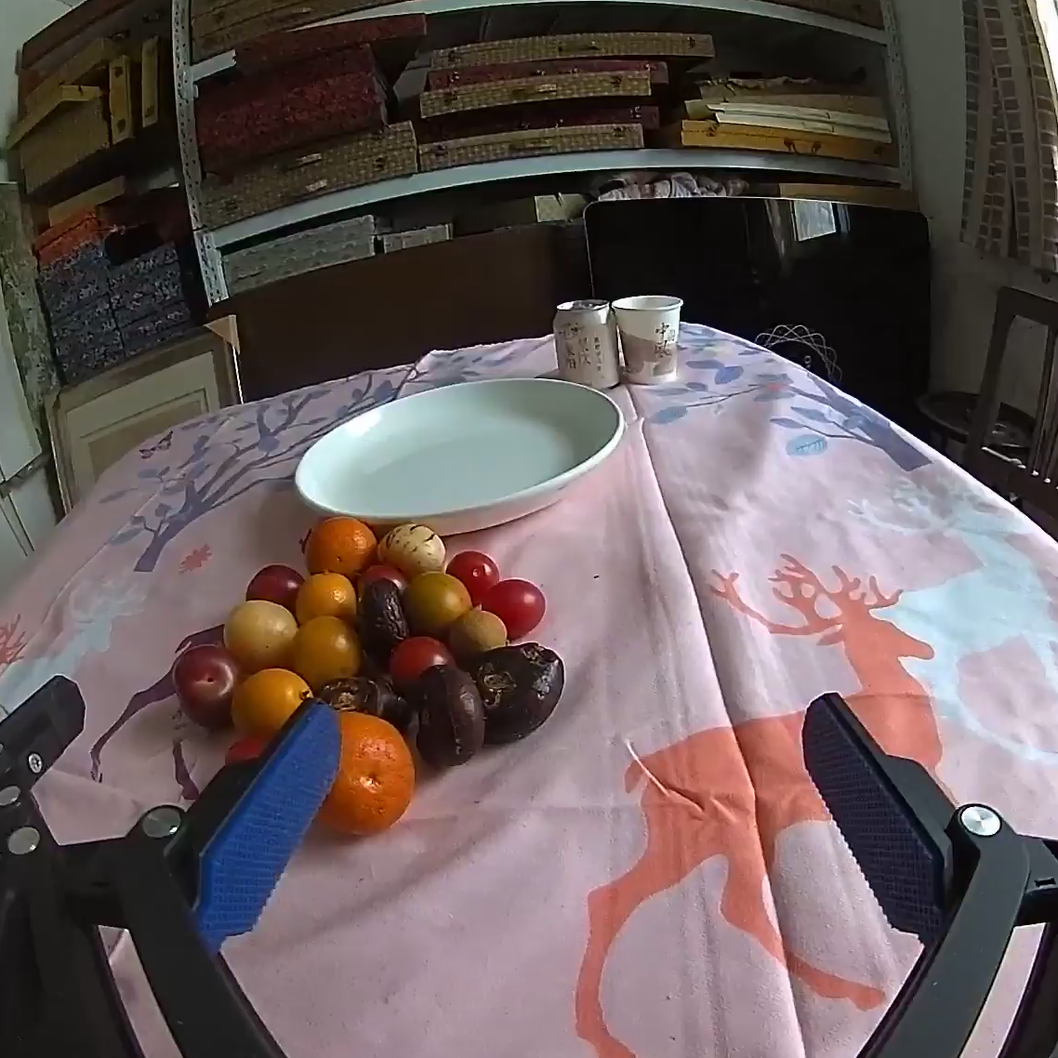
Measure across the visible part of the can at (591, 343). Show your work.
Physical span ≈ 6.2 cm
Endpoints: (556, 348), (617, 341)
Apparent span = √((617 − 556)² + (348 − 341)²) = 61 px
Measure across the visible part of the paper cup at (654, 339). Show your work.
Physical span ≈ 5.8 cm
Endpoints: (620, 339), (677, 339)
Apparent span = 677 − 620 = 57 px
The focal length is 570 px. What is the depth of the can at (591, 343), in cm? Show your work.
Depth = focal length × physical span / apparent span = 570 × 6.2 / 61 = 57.9 cm
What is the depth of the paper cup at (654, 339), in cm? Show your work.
Depth = focal length × physical span / apparent span = 570 × 5.8 / 57 = 58.0 cm
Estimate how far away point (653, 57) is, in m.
1.092
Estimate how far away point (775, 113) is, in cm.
108.5
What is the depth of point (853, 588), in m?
0.285
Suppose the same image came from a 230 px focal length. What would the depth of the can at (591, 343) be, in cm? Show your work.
Depth = focal length × physical span / apparent span = 230 × 6.2 / 61 = 23.4 cm
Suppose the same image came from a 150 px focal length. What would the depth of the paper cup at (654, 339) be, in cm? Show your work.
Depth = focal length × physical span / apparent span = 150 × 5.8 / 57 = 15.3 cm
